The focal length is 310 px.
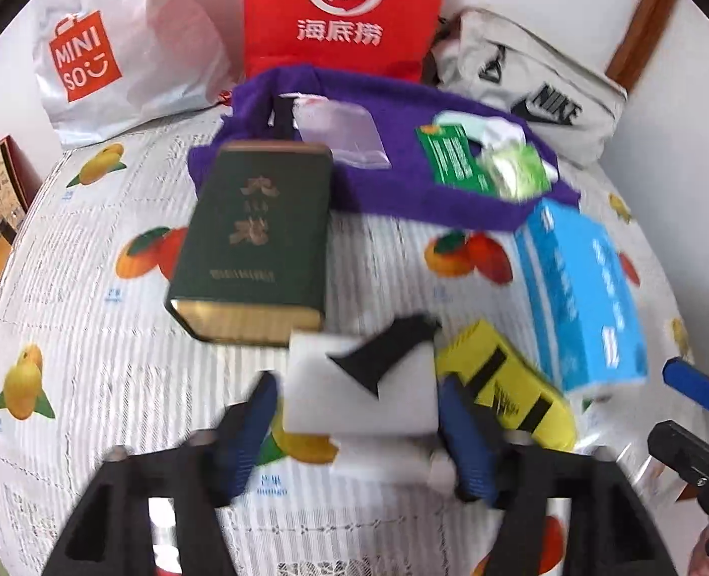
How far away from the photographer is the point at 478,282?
0.230m

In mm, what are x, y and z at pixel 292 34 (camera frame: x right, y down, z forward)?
(-74, -295, 265)

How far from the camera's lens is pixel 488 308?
22.0 cm

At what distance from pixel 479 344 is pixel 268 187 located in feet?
0.508

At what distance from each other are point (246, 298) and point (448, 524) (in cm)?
17.1

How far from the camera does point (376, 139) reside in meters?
0.288

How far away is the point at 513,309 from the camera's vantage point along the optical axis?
0.734ft

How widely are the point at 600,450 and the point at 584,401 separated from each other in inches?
7.08

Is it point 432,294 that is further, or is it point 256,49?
point 256,49

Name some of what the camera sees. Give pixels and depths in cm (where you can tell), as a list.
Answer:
- yellow pouch (511, 391): 16.5 cm
- green book (255, 240): 14.3 cm
- white foam block (365, 396): 14.2 cm
- light green wrapped pack (514, 172): 25.7 cm
- blue tissue pack (577, 290): 17.3 cm
- clear pouch (343, 132)

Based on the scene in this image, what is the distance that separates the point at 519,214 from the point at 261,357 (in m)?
0.235

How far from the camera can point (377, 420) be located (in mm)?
138

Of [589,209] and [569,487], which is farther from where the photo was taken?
[589,209]

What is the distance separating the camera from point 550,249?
0.203 meters

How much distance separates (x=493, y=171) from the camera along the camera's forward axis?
25.4 cm

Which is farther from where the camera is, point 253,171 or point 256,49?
point 256,49

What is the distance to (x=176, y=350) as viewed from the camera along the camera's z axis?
6.66 inches

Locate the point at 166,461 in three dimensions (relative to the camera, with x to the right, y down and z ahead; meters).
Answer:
(-0.051, 0.046, 0.062)
